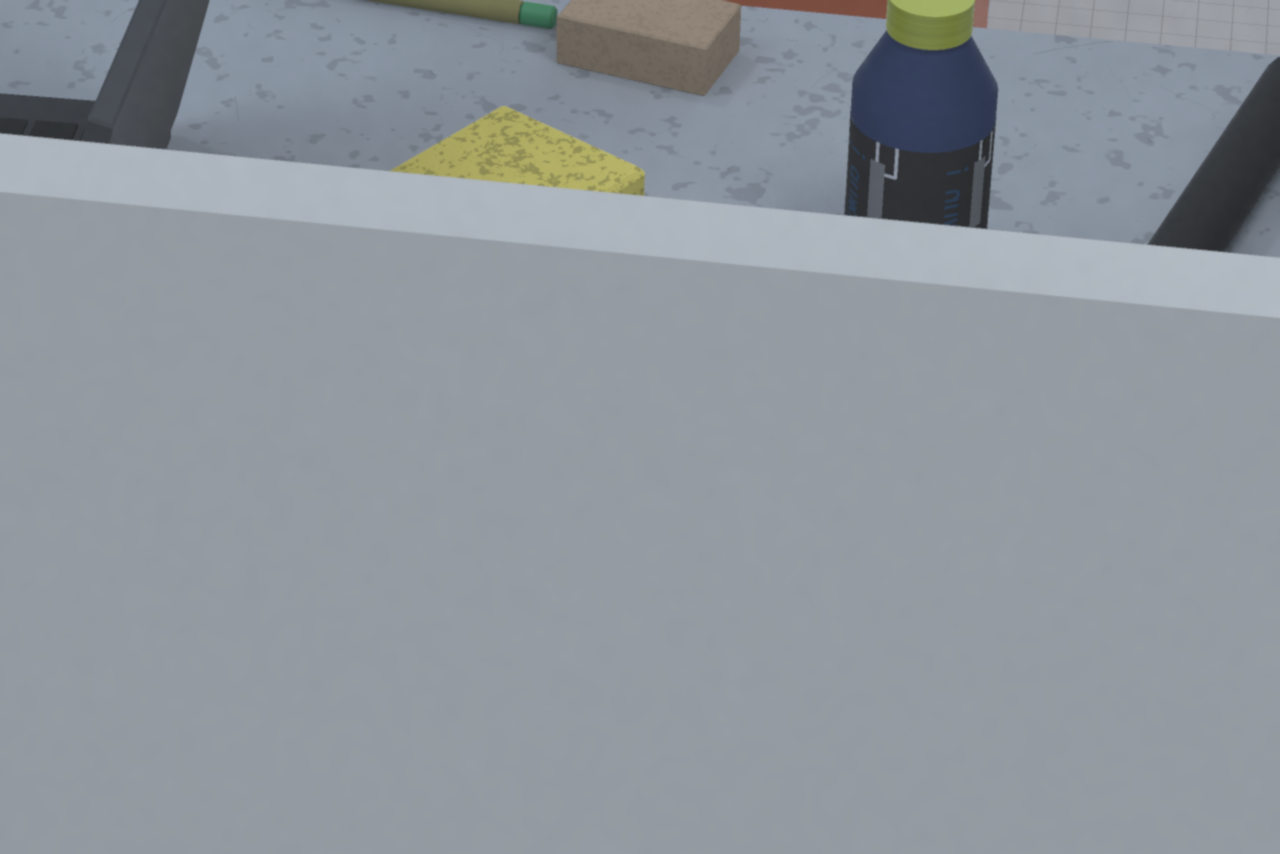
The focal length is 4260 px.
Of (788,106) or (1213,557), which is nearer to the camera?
(1213,557)

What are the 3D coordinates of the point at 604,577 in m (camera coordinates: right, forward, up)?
(-0.007, 0.815, -0.029)

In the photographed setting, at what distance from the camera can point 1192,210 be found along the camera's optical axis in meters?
1.529

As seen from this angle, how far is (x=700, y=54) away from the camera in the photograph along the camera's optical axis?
1626 mm

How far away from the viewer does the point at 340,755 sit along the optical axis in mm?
851

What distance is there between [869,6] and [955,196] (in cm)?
131.9

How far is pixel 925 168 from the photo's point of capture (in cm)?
147.5

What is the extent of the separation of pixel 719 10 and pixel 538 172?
146 mm

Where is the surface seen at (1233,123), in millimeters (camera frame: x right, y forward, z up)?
(221, 1584, 113)

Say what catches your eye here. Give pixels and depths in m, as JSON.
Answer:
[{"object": "bottle", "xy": [923, 120], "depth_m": 1.465}]

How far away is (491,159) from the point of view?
154.5 centimetres

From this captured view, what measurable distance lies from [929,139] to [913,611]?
2.214 ft

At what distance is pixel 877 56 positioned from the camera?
4.837 ft

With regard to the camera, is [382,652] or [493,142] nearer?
[382,652]

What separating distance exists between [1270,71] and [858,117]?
0.213 meters

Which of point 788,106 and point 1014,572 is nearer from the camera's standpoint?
point 1014,572

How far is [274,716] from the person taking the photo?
847mm

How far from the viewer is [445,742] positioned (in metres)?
0.845
